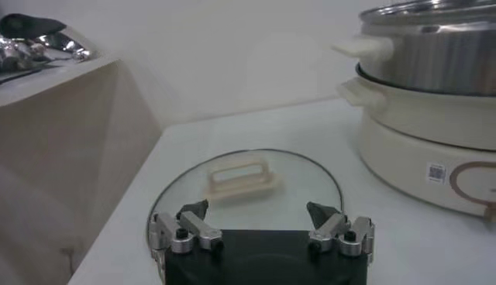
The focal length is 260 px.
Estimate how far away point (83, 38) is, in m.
0.600
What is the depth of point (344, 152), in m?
0.454
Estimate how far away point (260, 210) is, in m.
0.367
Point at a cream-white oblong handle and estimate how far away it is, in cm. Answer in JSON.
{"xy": [364, 46], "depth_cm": 28.8}
